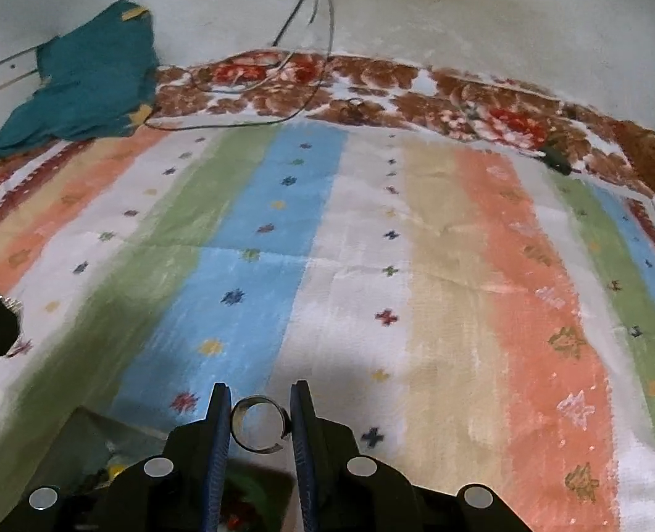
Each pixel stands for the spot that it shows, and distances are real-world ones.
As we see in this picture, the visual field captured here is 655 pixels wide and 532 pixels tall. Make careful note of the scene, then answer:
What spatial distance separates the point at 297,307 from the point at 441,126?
1.874ft

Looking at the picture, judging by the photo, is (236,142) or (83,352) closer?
(83,352)

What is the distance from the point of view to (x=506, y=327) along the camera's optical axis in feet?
1.085

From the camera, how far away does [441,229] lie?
1.462ft

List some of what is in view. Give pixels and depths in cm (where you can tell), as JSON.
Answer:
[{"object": "plain silver band", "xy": [259, 425]}, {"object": "bed", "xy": [392, 249], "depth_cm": 40.5}]

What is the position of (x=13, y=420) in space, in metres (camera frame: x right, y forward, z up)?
(-0.253, 0.211, -0.122)

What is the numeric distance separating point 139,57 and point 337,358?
3.299 feet

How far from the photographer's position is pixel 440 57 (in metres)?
0.852

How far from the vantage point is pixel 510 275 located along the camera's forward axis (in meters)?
0.388

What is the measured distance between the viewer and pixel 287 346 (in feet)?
1.004

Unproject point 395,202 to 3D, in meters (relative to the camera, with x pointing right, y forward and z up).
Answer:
(0.089, 0.487, 0.083)

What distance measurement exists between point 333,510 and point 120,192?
0.549 metres

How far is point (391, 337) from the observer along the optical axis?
316 mm

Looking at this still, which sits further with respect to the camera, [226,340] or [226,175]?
[226,175]

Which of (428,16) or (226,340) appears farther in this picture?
(428,16)

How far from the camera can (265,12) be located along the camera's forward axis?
0.845 metres

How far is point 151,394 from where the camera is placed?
0.259 m

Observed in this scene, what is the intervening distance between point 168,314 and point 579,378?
1.291ft
